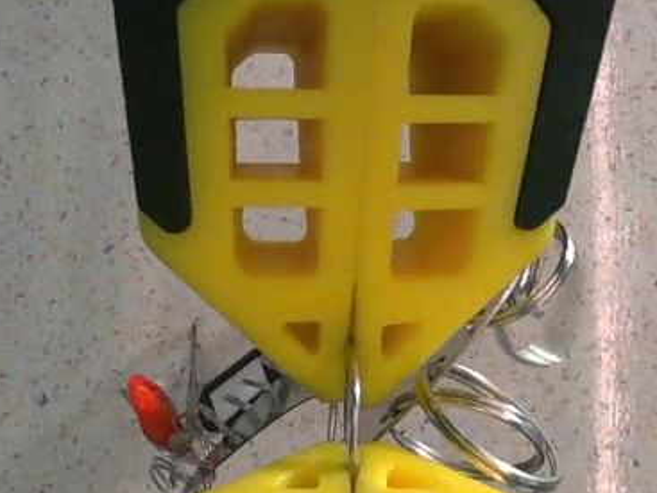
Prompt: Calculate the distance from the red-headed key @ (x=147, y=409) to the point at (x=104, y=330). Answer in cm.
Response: 4.1

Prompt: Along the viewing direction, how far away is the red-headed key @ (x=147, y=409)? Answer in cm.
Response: 30.1

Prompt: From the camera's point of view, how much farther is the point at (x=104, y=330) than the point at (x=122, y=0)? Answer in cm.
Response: 24.4

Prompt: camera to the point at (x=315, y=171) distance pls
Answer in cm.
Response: 8.0

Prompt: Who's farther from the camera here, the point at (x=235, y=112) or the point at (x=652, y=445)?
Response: point at (x=652, y=445)

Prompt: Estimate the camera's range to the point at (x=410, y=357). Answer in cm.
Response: 9.3

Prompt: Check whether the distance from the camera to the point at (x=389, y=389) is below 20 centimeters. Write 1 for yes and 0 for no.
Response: 1

